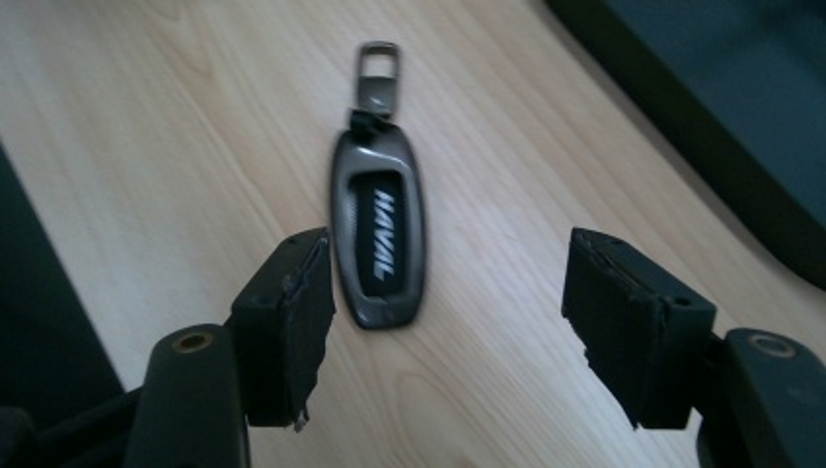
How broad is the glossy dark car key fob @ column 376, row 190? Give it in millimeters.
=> Approximately 39 mm.
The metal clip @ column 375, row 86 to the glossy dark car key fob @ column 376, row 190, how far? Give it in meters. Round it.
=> Around 0.06 m.
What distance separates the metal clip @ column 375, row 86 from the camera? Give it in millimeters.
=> Maybe 207 mm.
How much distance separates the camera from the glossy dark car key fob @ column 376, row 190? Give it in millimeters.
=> About 186 mm from the camera.
